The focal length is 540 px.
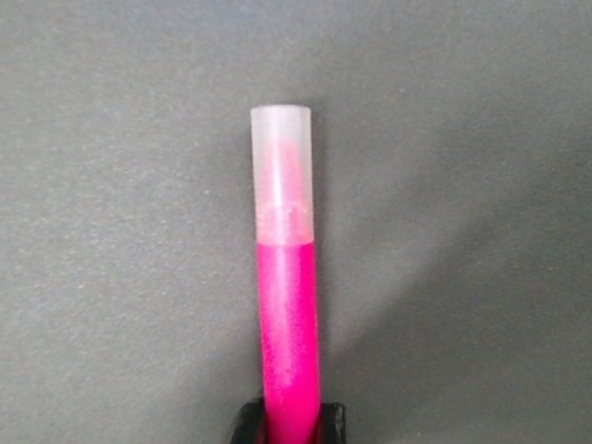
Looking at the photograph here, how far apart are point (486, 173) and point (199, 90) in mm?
85

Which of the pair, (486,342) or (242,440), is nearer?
(242,440)

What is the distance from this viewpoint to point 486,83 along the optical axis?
151mm

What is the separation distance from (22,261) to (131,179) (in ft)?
0.132

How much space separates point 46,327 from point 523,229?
0.144 m

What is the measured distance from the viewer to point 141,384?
6.36 inches

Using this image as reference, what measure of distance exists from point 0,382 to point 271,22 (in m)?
0.132

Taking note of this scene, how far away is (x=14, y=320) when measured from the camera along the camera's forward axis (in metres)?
0.161

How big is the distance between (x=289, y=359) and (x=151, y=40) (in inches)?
3.73

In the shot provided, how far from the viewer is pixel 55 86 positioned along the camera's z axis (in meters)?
0.154

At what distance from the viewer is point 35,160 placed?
15.6cm

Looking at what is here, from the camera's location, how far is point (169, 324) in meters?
0.160

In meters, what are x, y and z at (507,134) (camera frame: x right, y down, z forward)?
(0.061, -0.025, 0.152)

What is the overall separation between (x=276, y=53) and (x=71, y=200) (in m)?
0.072

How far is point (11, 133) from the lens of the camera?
15.6 centimetres

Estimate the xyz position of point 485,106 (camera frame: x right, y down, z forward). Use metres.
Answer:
(0.054, -0.033, 0.152)

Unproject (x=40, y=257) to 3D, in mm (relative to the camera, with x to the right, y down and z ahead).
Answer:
(-74, 10, 159)

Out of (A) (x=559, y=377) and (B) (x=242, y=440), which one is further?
(A) (x=559, y=377)

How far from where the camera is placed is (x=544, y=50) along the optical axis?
15.0 centimetres

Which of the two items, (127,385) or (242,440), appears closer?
(242,440)

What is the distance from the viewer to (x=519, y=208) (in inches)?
6.07
